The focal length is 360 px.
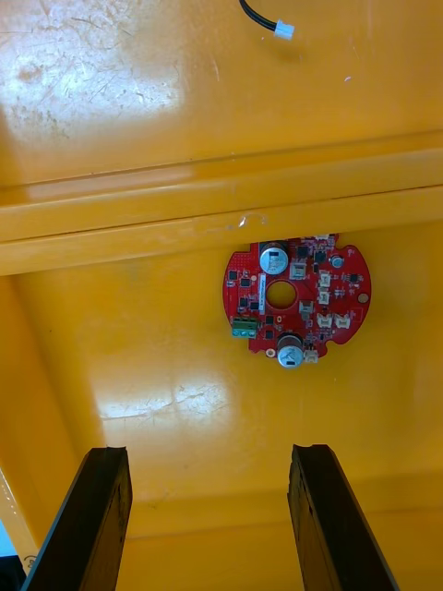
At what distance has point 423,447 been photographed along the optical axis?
28.8 cm

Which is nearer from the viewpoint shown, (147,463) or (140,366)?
(140,366)

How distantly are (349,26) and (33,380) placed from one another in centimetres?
28.4

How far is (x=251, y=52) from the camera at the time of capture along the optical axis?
19.0 cm

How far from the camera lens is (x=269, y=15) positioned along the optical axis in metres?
0.184

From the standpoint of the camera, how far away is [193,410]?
0.273m

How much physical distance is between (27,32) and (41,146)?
56 mm

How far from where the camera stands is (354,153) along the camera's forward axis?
160 mm

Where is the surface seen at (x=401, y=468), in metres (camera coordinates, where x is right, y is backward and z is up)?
(0.156, -0.295, -0.150)

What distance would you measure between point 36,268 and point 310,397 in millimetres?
206

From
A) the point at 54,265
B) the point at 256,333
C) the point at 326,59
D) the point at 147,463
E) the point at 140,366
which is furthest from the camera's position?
the point at 147,463

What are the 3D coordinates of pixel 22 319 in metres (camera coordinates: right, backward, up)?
(-0.126, -0.239, -0.022)

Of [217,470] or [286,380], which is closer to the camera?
[286,380]

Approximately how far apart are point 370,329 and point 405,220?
0.111 meters

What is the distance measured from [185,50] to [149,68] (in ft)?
0.070

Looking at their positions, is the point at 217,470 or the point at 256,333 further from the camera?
the point at 217,470

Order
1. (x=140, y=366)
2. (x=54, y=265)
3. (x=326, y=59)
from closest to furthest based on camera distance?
(x=54, y=265), (x=326, y=59), (x=140, y=366)

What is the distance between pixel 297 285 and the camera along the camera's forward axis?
22.7 cm

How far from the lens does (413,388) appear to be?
266 mm

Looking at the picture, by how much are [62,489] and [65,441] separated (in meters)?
0.033

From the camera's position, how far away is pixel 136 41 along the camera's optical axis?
0.189 meters

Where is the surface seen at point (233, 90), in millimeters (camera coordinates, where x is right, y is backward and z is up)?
(11, -197, 107)

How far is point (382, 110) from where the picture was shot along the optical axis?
7.87 inches
